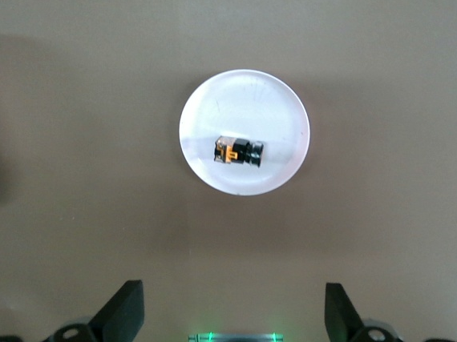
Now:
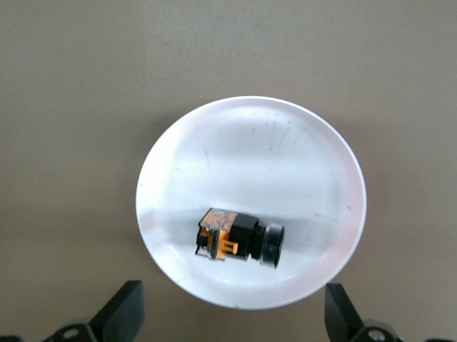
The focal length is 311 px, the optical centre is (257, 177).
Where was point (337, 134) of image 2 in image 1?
[291, 90]
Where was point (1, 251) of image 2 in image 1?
[99, 165]
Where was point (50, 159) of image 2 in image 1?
[127, 109]
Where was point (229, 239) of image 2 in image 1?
[232, 150]
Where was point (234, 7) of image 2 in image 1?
[230, 17]
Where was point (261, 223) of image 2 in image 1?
[250, 143]
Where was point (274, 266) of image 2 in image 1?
[258, 166]
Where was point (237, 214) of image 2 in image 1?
[237, 138]
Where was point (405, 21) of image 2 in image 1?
[329, 22]
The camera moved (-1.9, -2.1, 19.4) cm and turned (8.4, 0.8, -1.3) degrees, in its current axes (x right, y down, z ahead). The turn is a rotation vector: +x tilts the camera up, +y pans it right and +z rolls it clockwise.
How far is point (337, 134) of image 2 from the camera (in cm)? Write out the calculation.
Same point in image 1: (291, 90)
Lens distortion: small
Without the rotation = (291, 90) rotated by (-8.4, -0.8, 1.3) degrees = (287, 138)
Shift in x = 287 − 337 = -50 px
Pixels from centre = 287 − 257 = 30 px
Depth = (focal length × move right − pixels from centre × move ahead) / shift = (311 × (-1.9) − 30 × 19.4) / (-50) = (-590.9 − 582) / (-50) = -1172.9 / (-50) = 23.5 cm
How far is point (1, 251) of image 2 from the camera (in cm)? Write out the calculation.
Same point in image 1: (99, 165)
Lens distortion: small
Without the rotation = (99, 165) rotated by (-8.4, -0.8, 1.3) degrees = (93, 207)
Shift in x = 93 − 1 = 92 px
Pixels from centre = 93 − 257 = -164 px
Depth = (focal length × move right − pixels from centre × move ahead) / shift = (311 × (-1.9) − (-164) × 19.4) / 92 = (-590.9 − (-3181.6)) / 92 = 2590.7 / 92 = 28.2 cm
